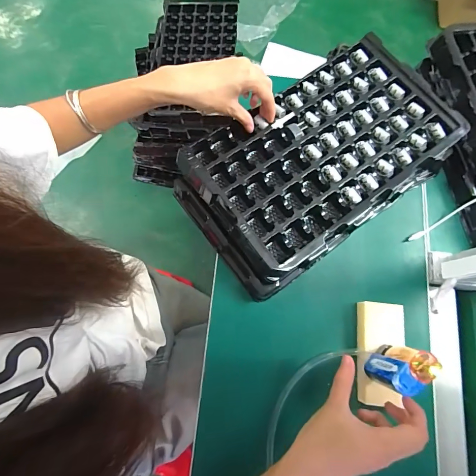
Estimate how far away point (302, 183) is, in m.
0.423
